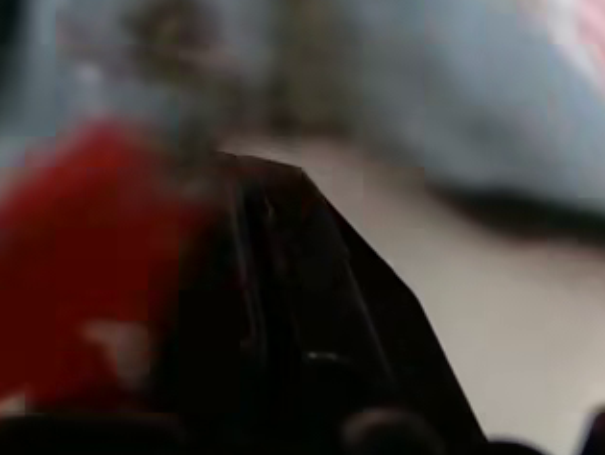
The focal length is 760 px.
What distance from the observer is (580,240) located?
0.531 feet

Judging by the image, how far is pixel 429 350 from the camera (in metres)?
0.076

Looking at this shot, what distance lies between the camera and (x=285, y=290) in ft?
0.257

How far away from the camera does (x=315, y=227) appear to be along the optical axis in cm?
8.7

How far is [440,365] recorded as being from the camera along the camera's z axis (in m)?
0.076

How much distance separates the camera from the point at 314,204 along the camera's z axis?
9.2 cm

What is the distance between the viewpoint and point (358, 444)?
0.199 feet

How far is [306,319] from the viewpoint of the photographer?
76 mm
